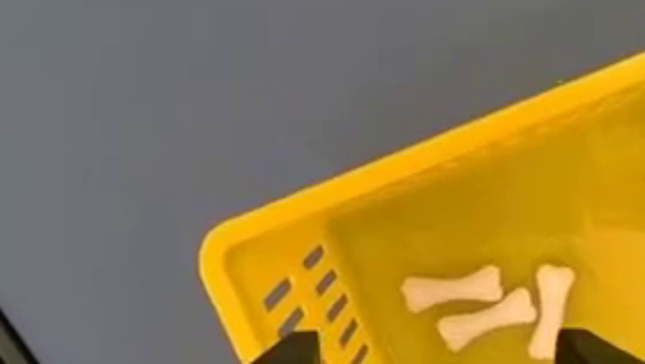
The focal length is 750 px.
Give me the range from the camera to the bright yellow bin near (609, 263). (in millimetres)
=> 185mm
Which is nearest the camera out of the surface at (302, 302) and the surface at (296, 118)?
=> the surface at (302, 302)
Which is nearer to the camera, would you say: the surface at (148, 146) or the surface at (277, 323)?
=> the surface at (277, 323)
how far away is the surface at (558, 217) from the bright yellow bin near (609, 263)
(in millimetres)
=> 18mm
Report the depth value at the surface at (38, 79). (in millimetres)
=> 204mm
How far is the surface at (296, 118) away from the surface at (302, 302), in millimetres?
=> 50mm
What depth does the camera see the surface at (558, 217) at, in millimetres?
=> 185mm
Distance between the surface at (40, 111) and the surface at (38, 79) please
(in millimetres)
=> 8mm
